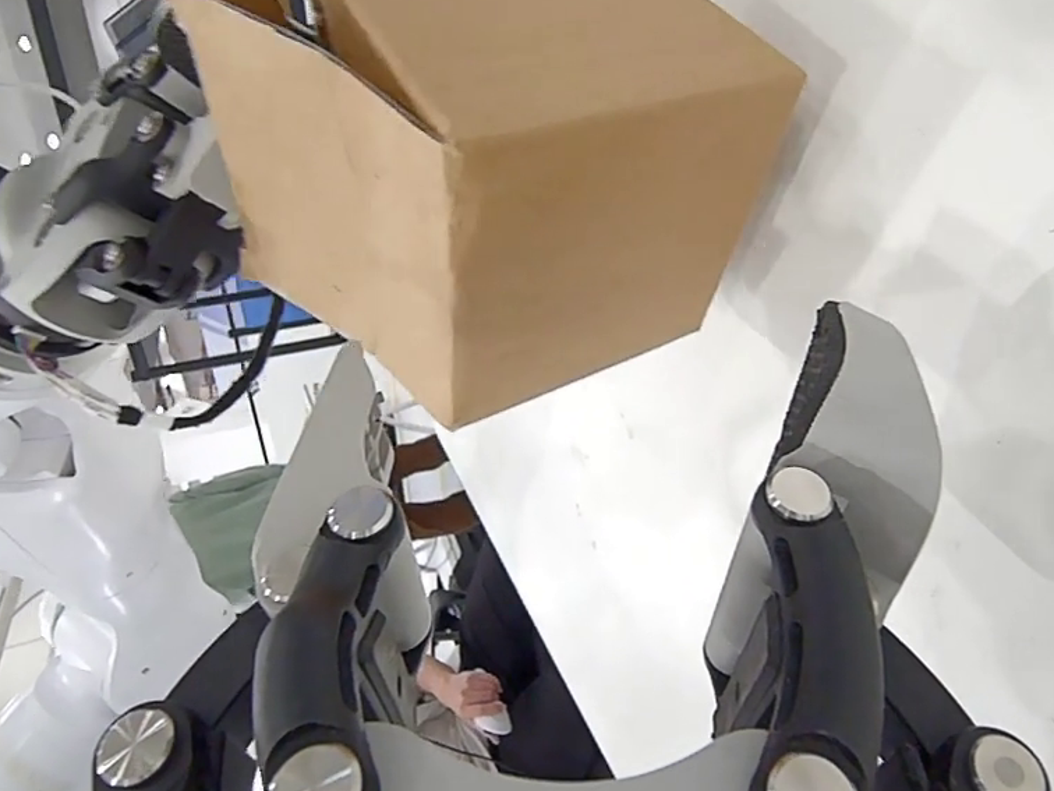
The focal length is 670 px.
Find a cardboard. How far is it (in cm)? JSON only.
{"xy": [523, 166], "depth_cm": 11.5}
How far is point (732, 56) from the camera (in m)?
0.140
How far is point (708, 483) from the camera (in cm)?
23.8
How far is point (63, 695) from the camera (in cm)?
41.5
